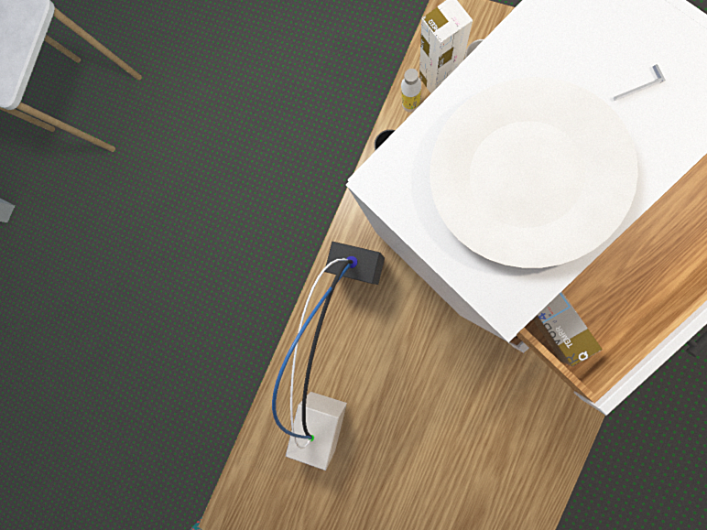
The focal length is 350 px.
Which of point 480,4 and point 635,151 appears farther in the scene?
point 480,4

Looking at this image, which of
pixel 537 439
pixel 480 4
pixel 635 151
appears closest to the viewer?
pixel 635 151

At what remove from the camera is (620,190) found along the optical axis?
0.400 meters

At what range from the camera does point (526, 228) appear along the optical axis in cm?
42.3

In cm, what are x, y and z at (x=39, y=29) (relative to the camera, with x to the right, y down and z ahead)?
(-115.2, -86.6, 129.0)

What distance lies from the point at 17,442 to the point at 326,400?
1862 millimetres

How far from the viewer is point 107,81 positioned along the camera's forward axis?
1771 millimetres

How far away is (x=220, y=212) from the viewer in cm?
162.4

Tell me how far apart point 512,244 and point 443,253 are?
80 mm

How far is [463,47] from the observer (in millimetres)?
743

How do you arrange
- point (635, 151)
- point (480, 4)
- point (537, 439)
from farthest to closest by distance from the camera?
point (480, 4), point (537, 439), point (635, 151)

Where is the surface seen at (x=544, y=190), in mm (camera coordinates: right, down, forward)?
(231, -90, 423)

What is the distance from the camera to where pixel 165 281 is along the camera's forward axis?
1.646 metres

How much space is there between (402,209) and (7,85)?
1.680m

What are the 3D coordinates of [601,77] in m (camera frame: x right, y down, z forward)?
(0.302, -0.229, 0.424)

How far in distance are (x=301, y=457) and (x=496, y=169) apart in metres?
0.698

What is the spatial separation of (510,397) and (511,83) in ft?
2.195

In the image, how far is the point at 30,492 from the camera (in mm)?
1688

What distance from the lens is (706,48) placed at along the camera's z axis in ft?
1.337

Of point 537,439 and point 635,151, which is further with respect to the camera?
point 537,439

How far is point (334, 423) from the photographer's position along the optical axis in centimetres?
76.4

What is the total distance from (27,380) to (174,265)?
0.948 m
